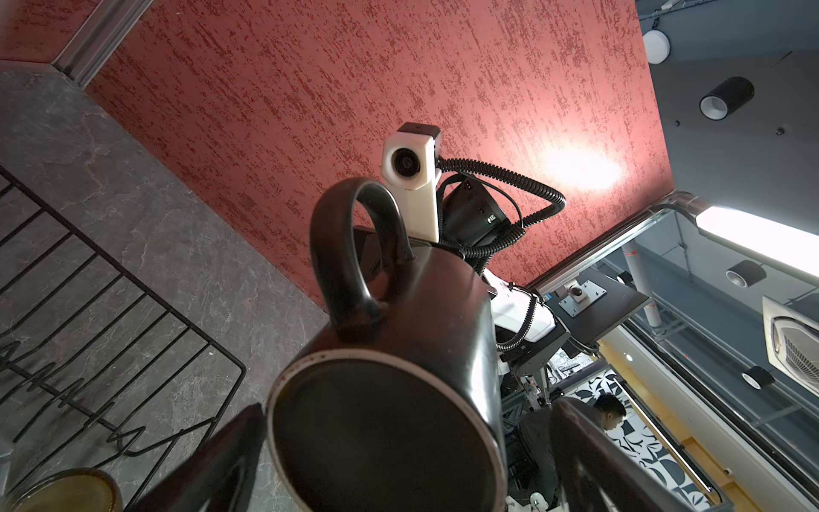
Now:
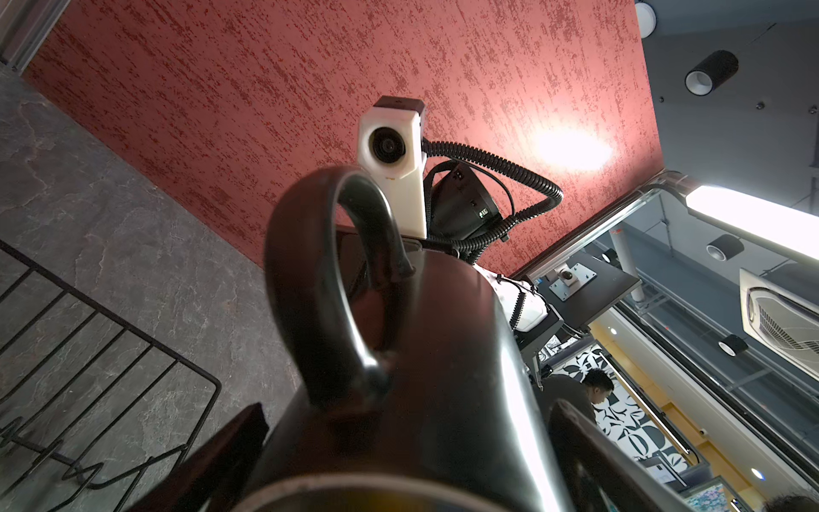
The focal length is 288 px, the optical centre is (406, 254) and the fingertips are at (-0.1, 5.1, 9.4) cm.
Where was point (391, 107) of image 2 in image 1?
[410, 132]
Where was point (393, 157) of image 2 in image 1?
[410, 172]
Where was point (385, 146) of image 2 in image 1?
[404, 163]
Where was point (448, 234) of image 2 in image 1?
[459, 240]
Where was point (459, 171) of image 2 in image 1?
[468, 182]
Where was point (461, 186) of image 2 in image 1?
[470, 196]
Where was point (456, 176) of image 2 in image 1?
[465, 187]
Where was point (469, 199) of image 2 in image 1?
[477, 206]
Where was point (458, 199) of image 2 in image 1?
[467, 207]
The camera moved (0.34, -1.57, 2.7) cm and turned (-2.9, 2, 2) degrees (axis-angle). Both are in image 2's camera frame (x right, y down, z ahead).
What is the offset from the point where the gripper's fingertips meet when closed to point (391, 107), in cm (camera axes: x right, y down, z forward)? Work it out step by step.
Match in image 1: (410, 132)
Lens distortion: small
Without the rotation = (410, 132) rotated by (2.9, -2, -2) degrees = (395, 114)
Shift in y = 114 - 107 = 7 px, too small to triangulate
Depth by eye ≈ 16.5 cm
Right of the camera ≈ -0.9 cm
Down from the camera ≈ -7.9 cm
From the fingertips = (right, down, depth) - fingertips = (-0.9, -7.9, 16.5) - (-0.1, 5.1, 9.4) = (-0.8, -13.0, 7.1) cm
Between the fingers? no
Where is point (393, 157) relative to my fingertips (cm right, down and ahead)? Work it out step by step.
Match in image 1: (410, 172)
Lens distortion: small
Without the rotation = (410, 172) rotated by (2.9, -2, -2) degrees = (397, 156)
Shift in x = 397 - 393 = 4 px, too small to triangulate
Depth by eye ≈ 17.0 cm
Right of the camera ≈ -0.8 cm
Down from the camera ≈ -5.3 cm
From the fingertips = (right, down, depth) - fingertips = (-0.8, -5.3, 17.0) - (-0.1, 5.1, 9.4) = (-0.7, -10.4, 7.6) cm
Between the fingers? no
